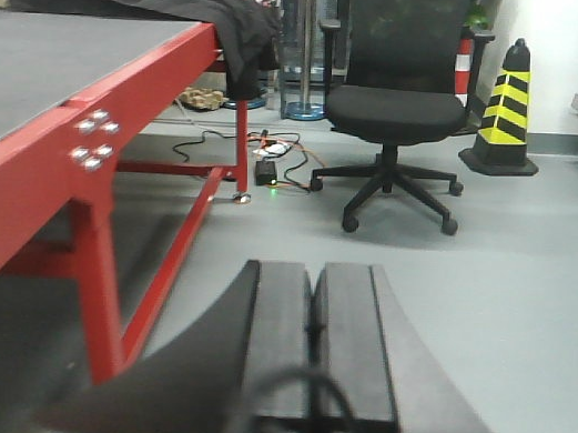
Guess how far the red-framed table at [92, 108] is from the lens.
0.71 metres
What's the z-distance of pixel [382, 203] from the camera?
2.21 metres
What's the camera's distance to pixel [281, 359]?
0.09 metres
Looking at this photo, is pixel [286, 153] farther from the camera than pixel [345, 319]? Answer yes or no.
yes
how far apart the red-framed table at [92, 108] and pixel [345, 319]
0.69 metres
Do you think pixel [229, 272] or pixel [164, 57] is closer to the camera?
pixel [164, 57]
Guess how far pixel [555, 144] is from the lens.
2.78 metres
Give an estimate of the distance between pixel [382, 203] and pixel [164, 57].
1.37 metres
